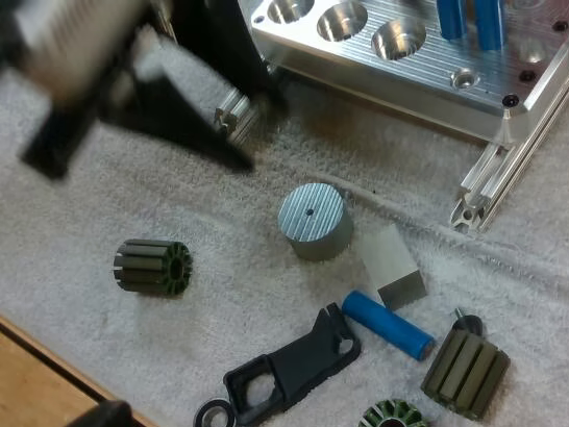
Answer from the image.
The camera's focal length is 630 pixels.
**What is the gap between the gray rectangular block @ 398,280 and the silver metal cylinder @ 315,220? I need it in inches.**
1.2

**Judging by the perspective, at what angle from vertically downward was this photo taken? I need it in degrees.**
38

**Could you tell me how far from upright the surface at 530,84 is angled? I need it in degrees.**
83

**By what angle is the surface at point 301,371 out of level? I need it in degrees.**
3

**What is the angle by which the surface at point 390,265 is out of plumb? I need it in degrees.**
89

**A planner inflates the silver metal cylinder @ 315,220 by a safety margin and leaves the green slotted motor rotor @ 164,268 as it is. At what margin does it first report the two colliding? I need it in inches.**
3.0

